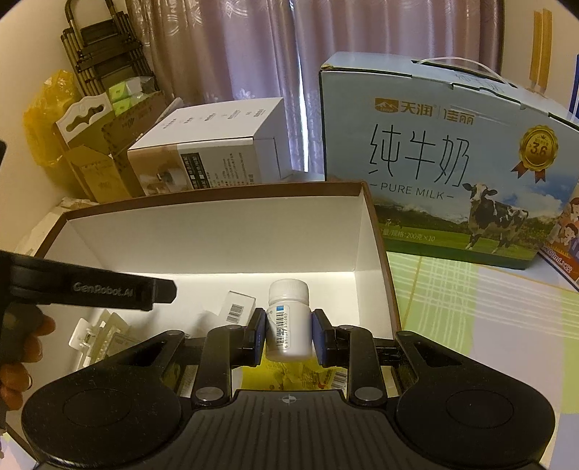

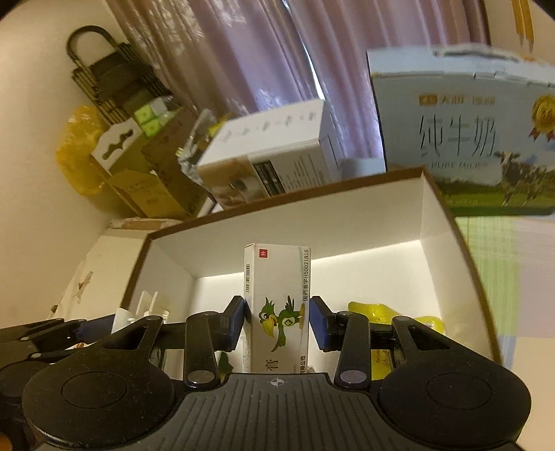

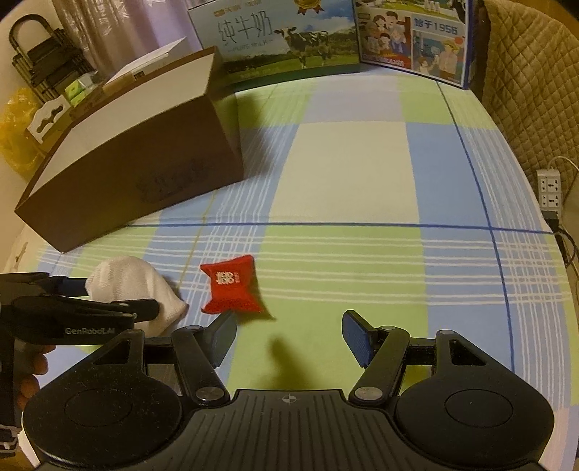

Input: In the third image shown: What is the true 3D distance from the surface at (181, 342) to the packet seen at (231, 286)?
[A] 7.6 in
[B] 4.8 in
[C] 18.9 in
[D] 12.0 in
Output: [B] 4.8 in
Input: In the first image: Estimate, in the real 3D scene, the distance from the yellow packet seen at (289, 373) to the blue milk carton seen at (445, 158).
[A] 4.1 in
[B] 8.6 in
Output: [B] 8.6 in
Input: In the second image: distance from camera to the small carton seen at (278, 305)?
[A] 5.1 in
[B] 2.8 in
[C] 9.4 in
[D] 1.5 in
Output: [A] 5.1 in
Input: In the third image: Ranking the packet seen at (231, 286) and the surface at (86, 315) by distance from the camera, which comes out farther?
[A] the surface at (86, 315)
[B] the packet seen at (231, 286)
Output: [B] the packet seen at (231, 286)
